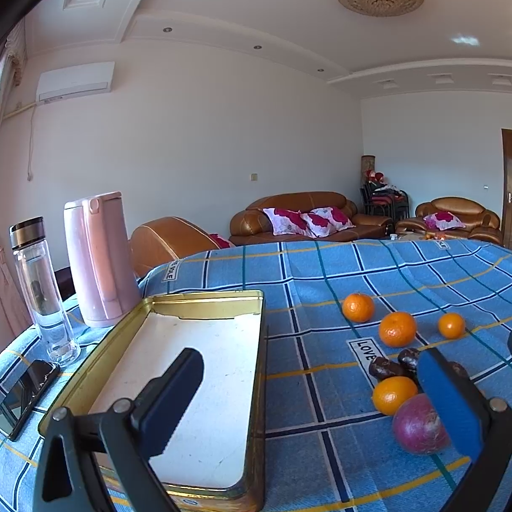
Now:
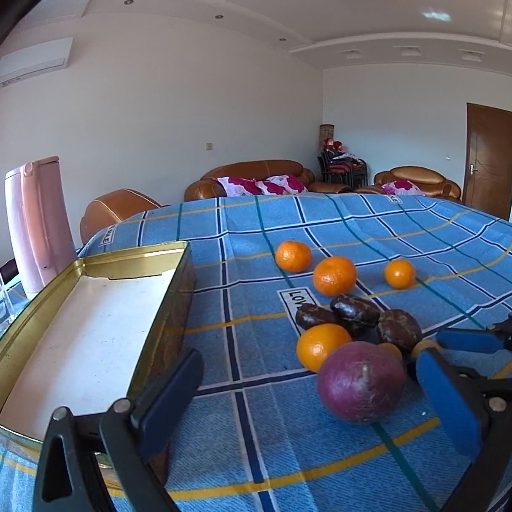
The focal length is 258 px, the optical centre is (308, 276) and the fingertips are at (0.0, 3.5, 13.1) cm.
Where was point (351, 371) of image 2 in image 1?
[423, 417]
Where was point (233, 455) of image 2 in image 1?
[322, 482]
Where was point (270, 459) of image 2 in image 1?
[354, 483]
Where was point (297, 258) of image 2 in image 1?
[363, 310]
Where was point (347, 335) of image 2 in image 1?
[414, 386]
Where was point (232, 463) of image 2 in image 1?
[322, 488]
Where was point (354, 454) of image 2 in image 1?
[417, 477]
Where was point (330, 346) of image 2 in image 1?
[402, 396]
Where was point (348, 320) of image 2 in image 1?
[413, 372]
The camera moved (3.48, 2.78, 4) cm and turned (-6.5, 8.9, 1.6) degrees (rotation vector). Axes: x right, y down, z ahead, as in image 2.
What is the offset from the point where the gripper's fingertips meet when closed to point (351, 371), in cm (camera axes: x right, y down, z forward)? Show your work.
Match in image 1: (423, 417)
Lens distortion: too large to triangulate
Depth ≈ 12.5 cm
Right of the camera ≈ 2.2 cm
Down from the camera ≈ 4.9 cm
From the fingertips = (right, down, depth) − fingertips = (2.2, 4.9, 12.5) − (0.0, 3.5, 13.1) = (2.2, 1.4, -0.6) cm
If I closed now, would that point be between the fingertips? maybe
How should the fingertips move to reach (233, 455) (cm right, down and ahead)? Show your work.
Match in image 1: (322, 482)
Lens distortion: too large to triangulate
Depth ≈ 11.8 cm
Right of the camera ≈ -4.4 cm
Down from the camera ≈ 10.4 cm
From the fingertips = (right, down, depth) − fingertips = (-4.4, 10.4, 11.8) − (0.0, 3.5, 13.1) = (-4.4, 6.9, -1.3) cm
If I closed now, would that point be between the fingertips? no
